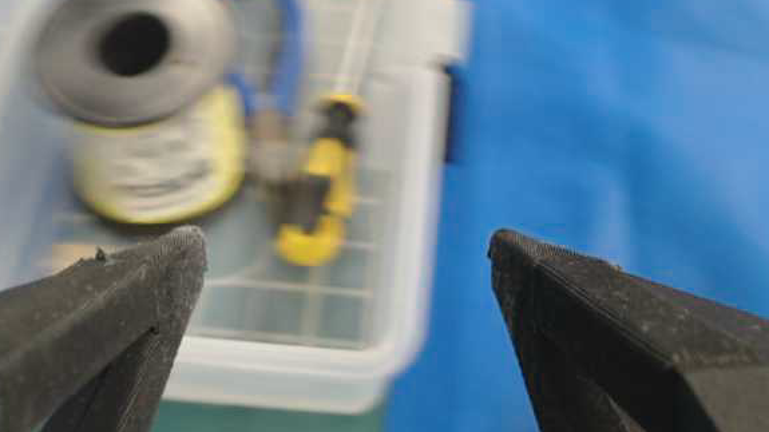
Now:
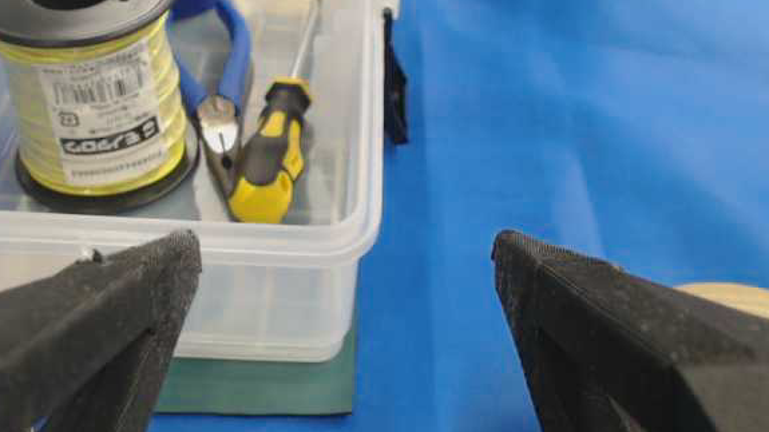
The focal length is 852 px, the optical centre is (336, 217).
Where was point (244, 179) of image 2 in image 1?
[288, 226]
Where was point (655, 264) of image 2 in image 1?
hidden
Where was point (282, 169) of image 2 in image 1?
[326, 213]
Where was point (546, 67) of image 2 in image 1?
[604, 72]
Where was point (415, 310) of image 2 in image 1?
[442, 362]
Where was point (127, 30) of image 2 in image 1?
[181, 107]
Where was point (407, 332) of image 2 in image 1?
[432, 385]
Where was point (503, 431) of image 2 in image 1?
out of view
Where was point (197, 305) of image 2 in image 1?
[241, 380]
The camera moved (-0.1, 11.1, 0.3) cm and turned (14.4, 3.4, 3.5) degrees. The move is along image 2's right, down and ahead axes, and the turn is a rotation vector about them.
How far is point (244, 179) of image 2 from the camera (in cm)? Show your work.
Same point in image 1: (288, 226)
Lens distortion: small
Corrected for the turn = (288, 226) rotated by (-14.4, -3.4, -3.5) degrees = (242, 451)
Shift in y = 451 - 179 = 272 px
Pixels from centre = 451 - 217 = 234 px
Depth = (focal length * move down - pixels from centre * move ahead) / shift = (852 * 11.1 - 234 * 0.3) / 272 = (9457.2 - 70.2) / 272 = 9387 / 272 = 34.5 cm
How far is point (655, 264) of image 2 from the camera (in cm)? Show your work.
Same point in image 1: hidden, so can't triangulate
Depth ≈ 35.8 cm
